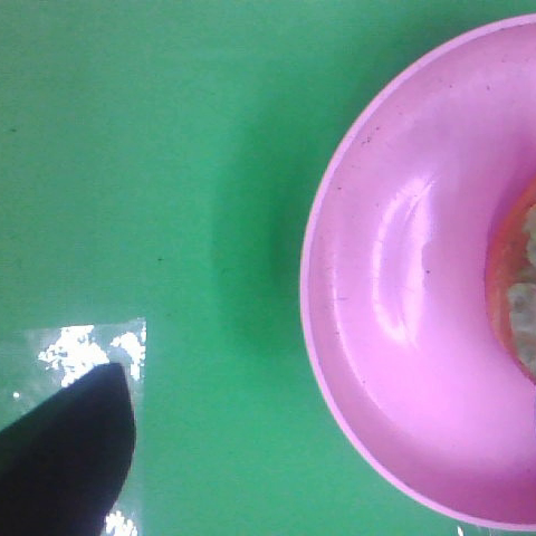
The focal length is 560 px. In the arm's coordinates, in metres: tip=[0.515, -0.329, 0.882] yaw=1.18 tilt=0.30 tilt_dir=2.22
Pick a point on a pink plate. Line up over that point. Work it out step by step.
Pink plate: pixel (432, 402)
Where the gripper would land: (277, 293)
Offset right in the picture ≈ 0.066 m
Offset up in the picture ≈ -0.047 m
Picture right, in the arm's axes = (cos(yaw), sin(yaw)) = (cos(1.18), sin(1.18)) = (0.381, 0.925)
Picture up, in the arm's axes = (-sin(yaw), cos(yaw)) = (-0.925, 0.381)
Move = offset right × picture right + offset up × picture up = 0.066 × (0.381, 0.925) + (-0.047) × (-0.925, 0.381) = (0.069, 0.043) m
Goal = tip + move = (0.515, -0.329) + (0.069, 0.043) = (0.584, -0.286) m
Length of the move = √(0.069² + 0.043²) = 0.081 m
Lined up before the move (within 0.02 m)? 0.081 ≥ 0.02, so no
